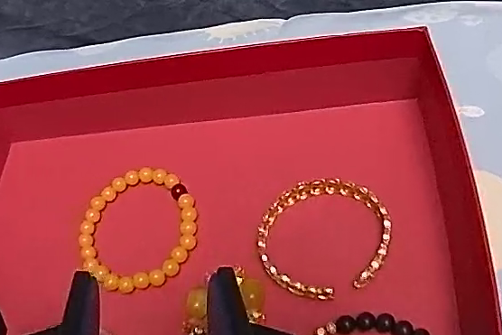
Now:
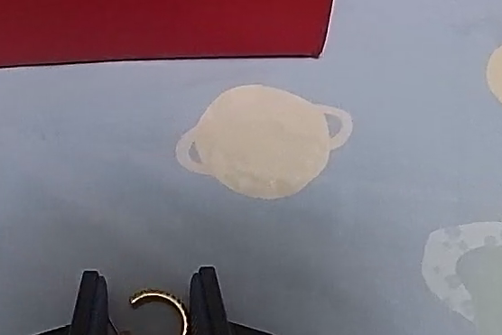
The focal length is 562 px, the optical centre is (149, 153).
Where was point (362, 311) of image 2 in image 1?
out of view
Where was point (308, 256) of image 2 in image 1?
out of view
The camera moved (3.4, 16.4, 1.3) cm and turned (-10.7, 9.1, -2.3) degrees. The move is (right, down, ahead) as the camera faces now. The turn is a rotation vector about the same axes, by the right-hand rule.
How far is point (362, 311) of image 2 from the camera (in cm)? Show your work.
In image 1: out of view, so can't triangulate
Estimated depth ≈ 12.1 cm
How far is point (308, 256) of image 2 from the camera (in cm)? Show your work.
In image 1: out of view, so can't triangulate
Estimated depth ≈ 12.9 cm
